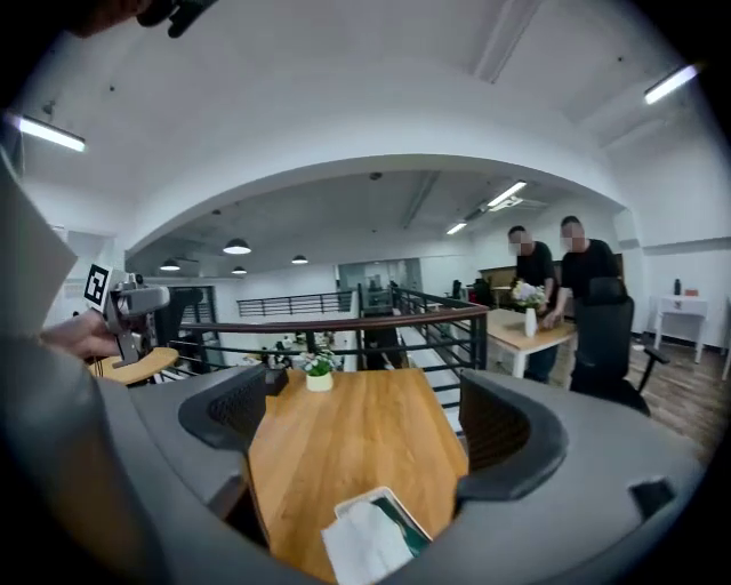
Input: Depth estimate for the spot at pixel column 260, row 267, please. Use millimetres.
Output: The spot at pixel column 260, row 267 has a depth from the camera of 6544 mm.
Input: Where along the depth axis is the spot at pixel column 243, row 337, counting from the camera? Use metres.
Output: Relative to the camera, the spot at pixel column 243, row 337 sits at a depth of 6.432 m.
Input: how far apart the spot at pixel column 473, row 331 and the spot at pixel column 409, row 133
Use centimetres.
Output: The spot at pixel column 409, row 133 lies at a distance from the spot at pixel column 473, row 331 of about 168.9 cm.
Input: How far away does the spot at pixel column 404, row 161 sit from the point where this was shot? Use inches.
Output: From the lens, the spot at pixel column 404, row 161 is about 45.4 in away.
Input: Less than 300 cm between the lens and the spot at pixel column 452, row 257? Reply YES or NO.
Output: NO
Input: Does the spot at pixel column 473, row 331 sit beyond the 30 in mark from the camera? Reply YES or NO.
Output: YES
